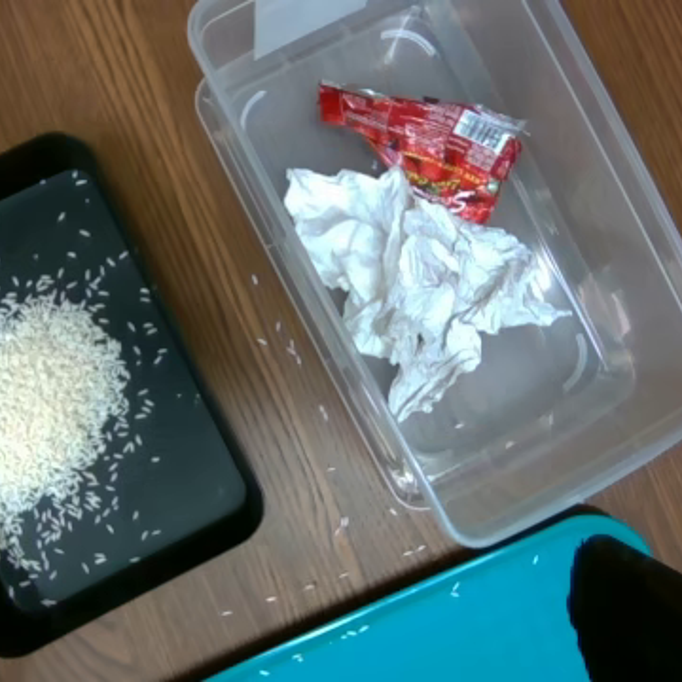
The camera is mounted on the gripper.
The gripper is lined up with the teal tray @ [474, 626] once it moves 0.131 m to the right and 0.283 m down.
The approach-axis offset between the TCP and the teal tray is 0.218 m.
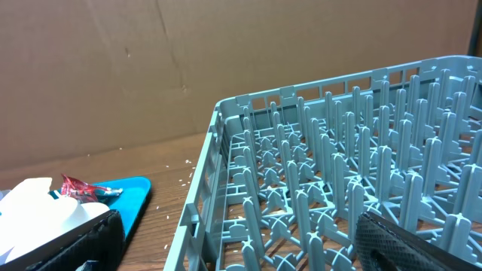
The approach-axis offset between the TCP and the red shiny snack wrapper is 0.269 m.
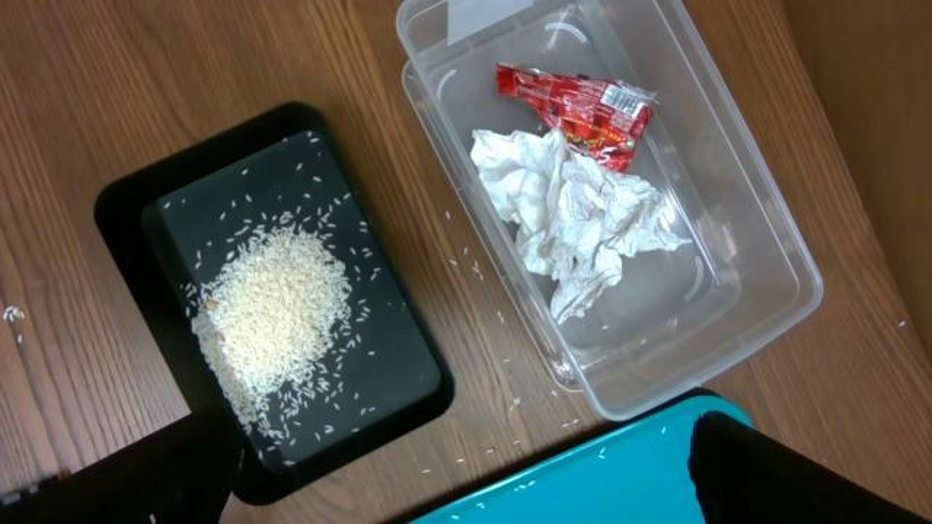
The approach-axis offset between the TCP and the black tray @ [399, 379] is 0.248 m.
